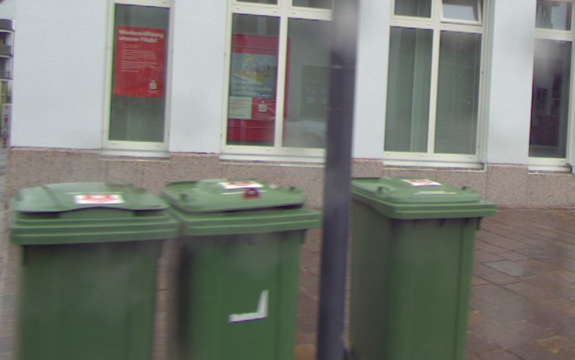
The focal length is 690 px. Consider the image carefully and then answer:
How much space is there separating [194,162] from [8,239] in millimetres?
2270

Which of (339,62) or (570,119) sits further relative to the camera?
(570,119)

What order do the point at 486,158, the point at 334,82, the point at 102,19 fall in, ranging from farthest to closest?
1. the point at 486,158
2. the point at 102,19
3. the point at 334,82

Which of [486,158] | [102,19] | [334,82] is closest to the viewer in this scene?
[334,82]

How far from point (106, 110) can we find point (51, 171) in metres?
0.96

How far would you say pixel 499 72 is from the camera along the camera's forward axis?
29.8 ft

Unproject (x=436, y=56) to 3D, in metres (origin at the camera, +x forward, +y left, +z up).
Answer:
(9.52, -2.13, 1.69)

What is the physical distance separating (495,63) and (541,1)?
1281 millimetres

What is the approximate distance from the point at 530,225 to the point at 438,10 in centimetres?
318

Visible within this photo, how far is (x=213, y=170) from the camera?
881 centimetres

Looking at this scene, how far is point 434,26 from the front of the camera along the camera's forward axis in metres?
9.16

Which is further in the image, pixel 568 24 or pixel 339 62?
pixel 568 24

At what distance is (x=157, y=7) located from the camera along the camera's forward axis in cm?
902

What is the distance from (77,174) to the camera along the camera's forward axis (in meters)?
8.62

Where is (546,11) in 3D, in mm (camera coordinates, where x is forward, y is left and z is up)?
(9611, -3812, 2372)

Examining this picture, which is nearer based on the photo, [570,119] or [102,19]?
[102,19]

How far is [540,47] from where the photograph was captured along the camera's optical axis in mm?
9604

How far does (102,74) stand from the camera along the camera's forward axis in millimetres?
8706

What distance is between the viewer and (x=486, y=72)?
9.14 m

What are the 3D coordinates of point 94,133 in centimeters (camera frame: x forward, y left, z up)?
(865, 232, 56)

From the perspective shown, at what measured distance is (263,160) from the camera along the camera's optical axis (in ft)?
29.6

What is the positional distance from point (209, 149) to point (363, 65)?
2228mm

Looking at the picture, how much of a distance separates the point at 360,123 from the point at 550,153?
293cm
